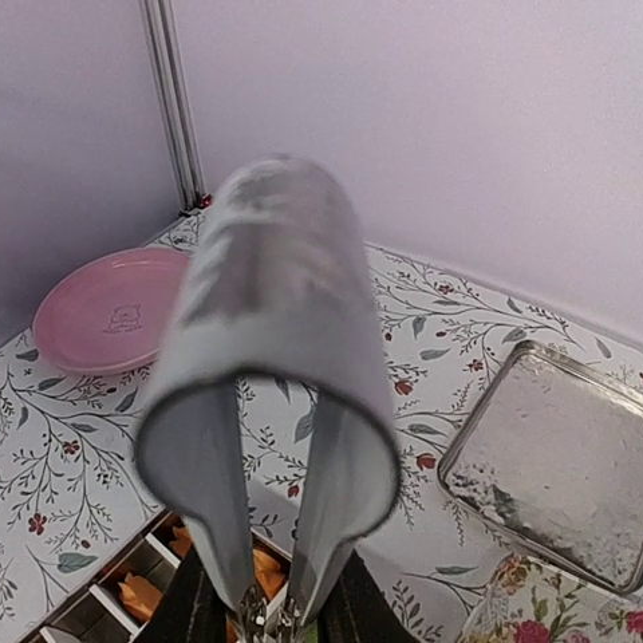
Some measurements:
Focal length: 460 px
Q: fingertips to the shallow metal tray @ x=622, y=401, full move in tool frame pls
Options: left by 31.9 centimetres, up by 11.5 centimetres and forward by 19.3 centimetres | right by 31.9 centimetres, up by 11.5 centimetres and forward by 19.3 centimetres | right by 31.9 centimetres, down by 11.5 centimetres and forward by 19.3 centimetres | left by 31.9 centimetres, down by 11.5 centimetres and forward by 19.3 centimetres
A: right by 31.9 centimetres, down by 11.5 centimetres and forward by 19.3 centimetres
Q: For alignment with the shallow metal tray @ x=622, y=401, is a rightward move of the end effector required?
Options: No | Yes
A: Yes
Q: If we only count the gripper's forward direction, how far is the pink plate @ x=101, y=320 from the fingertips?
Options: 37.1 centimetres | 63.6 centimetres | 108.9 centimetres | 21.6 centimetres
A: 37.1 centimetres
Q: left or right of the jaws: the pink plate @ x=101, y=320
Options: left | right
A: left
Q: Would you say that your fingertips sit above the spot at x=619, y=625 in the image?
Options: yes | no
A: yes
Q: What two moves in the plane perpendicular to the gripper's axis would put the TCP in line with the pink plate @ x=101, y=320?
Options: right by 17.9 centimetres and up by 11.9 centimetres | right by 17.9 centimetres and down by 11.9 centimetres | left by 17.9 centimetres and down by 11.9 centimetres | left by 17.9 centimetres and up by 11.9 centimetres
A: left by 17.9 centimetres and down by 11.9 centimetres
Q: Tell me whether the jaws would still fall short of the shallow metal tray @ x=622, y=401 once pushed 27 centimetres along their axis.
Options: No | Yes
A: No
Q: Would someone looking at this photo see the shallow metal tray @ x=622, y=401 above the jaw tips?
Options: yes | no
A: yes
